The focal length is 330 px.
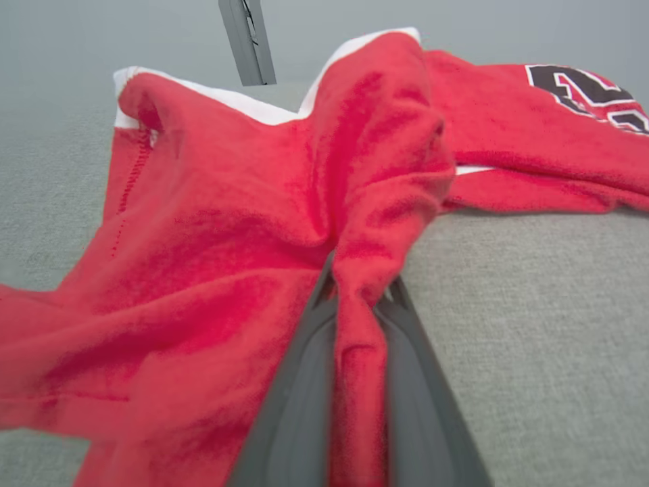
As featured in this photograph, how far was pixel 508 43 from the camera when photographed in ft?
1.683

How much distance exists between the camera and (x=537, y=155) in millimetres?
171

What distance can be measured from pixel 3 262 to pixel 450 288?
227 millimetres

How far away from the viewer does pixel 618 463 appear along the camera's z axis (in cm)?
9.7

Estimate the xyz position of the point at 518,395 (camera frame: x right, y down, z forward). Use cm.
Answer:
(7.2, 5.7, 11.4)

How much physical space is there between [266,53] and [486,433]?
0.632 metres

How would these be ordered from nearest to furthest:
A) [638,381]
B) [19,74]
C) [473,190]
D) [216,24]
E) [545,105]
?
1. [638,381]
2. [473,190]
3. [545,105]
4. [216,24]
5. [19,74]

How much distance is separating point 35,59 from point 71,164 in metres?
0.570

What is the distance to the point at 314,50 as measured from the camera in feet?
1.849

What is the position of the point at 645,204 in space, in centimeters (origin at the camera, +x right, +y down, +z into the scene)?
(17.6, -2.1, 15.7)

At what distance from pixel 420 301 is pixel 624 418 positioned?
0.279 ft

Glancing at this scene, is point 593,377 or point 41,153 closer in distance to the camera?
point 593,377

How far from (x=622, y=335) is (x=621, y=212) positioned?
3.32 inches

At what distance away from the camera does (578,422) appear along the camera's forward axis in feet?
0.348

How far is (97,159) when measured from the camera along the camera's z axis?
0.802ft

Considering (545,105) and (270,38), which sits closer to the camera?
(545,105)

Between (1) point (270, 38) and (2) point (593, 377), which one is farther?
(1) point (270, 38)

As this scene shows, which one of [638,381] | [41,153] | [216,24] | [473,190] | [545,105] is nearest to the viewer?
[638,381]

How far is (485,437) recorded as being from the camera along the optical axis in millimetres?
108

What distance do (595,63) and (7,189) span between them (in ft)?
2.582

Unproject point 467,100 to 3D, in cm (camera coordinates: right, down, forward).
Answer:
(9.2, -9.3, 20.2)

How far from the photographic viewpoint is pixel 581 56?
0.507 m

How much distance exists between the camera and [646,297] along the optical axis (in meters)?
0.132
